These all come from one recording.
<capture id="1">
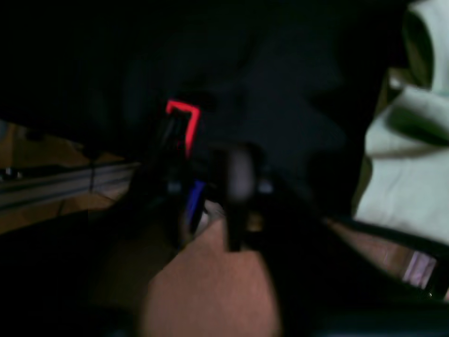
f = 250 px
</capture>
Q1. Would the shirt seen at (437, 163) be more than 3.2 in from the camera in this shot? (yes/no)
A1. yes

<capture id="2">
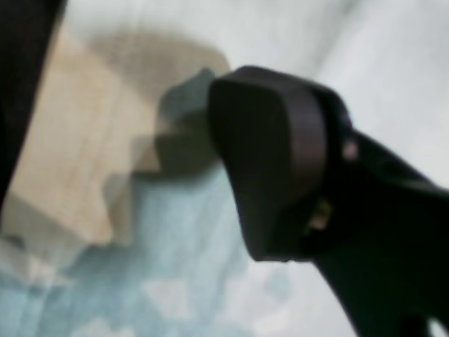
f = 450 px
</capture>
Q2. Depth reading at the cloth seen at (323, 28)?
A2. 5.0 in

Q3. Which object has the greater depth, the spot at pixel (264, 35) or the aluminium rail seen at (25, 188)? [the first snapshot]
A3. the aluminium rail seen at (25, 188)

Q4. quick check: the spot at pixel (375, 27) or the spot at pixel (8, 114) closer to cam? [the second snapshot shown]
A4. the spot at pixel (8, 114)

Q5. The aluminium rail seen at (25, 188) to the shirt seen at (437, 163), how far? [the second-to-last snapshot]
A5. 22.7 in

